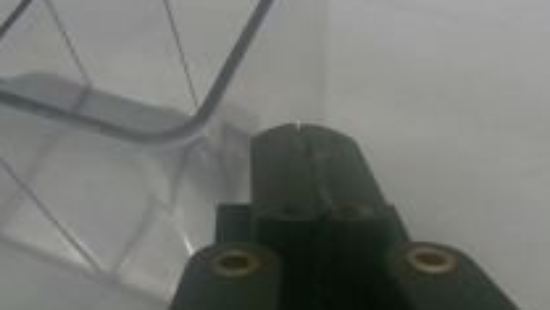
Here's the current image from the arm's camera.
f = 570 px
(1) How far into the scene is point (448, 158), counting from the camera in millimetres? Just the number.
Solution: 169
(2) For this image, determine the depth of point (440, 169). (Unit: millimetres) Just the number.
Solution: 168
(3) How far does point (482, 40) lie from the point of view of this shot in millimetres? Just the number.
Solution: 195
(4) How far does point (264, 227) lie from the point of view of this shot in millimetres? Just the number.
Solution: 82
(5) Compared with point (327, 203), is point (480, 32) farther from the camera? Write 1 for yes and 0 for no.
Solution: 1
(6) Range to point (448, 216) in millimetres? Just the number.
Solution: 159
